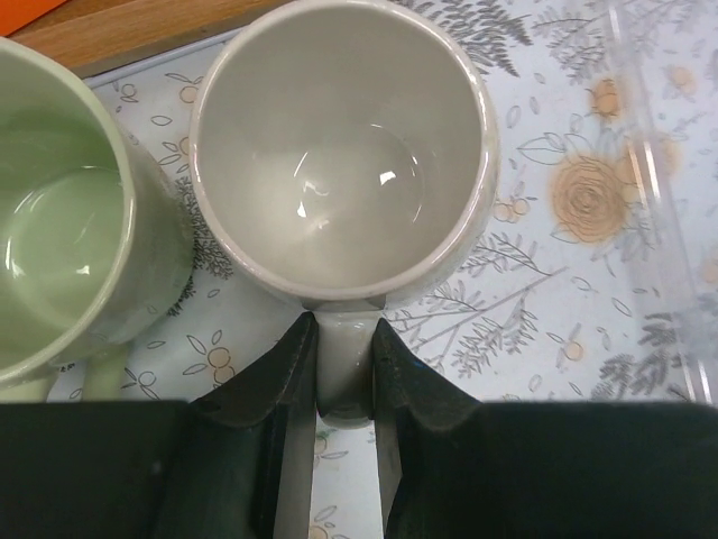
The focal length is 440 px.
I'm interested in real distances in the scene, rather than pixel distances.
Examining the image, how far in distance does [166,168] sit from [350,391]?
0.439 feet

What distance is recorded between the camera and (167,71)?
199 mm

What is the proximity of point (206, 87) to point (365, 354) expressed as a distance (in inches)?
3.26

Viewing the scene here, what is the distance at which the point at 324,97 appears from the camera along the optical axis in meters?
0.139

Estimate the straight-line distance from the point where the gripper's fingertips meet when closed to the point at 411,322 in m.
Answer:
0.064

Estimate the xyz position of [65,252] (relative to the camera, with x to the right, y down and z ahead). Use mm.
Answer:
(-123, -9, 188)

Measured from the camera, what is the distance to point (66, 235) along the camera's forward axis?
0.617ft

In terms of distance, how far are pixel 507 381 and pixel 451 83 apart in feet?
0.482

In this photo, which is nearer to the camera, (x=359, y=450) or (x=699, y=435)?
(x=699, y=435)

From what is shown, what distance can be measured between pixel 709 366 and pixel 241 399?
253 millimetres

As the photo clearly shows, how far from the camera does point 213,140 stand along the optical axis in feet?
0.386

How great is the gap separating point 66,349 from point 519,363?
7.30 inches

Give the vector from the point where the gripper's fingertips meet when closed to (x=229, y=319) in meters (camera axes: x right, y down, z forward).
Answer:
(-0.052, 0.002, 0.046)

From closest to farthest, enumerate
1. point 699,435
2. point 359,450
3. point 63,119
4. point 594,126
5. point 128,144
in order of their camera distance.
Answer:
point 699,435, point 128,144, point 63,119, point 359,450, point 594,126

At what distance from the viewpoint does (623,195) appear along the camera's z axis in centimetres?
22.5

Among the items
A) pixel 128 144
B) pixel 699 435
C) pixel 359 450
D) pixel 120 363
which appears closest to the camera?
pixel 699 435

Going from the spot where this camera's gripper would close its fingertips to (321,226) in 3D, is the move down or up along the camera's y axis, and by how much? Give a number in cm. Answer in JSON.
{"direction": "up", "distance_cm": 3.4}

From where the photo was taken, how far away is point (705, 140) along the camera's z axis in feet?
0.765

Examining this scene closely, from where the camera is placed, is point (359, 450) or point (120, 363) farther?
point (359, 450)

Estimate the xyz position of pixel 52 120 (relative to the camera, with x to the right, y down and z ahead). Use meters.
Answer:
(-0.097, -0.050, 0.142)

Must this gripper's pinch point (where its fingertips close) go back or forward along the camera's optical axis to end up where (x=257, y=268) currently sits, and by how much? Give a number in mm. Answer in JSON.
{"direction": "back", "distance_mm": 35}

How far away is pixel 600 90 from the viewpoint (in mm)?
227

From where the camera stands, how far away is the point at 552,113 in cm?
22.2

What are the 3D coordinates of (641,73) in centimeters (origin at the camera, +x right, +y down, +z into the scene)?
(15.5, -10.6, 23.1)

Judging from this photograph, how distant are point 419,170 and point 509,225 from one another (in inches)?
3.58

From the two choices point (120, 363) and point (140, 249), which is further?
point (120, 363)

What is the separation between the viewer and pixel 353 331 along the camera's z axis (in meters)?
0.126
